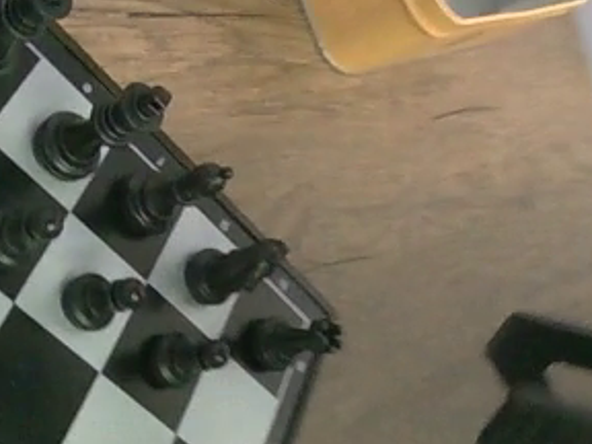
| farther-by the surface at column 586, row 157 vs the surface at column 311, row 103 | 9 inches |
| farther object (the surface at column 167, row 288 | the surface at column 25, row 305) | the surface at column 167, row 288 |
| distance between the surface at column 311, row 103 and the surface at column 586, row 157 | 11 inches |
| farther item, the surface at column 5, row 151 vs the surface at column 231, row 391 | the surface at column 231, row 391 |
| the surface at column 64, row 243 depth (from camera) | 8 inches |
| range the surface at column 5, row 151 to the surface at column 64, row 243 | 1 inch |
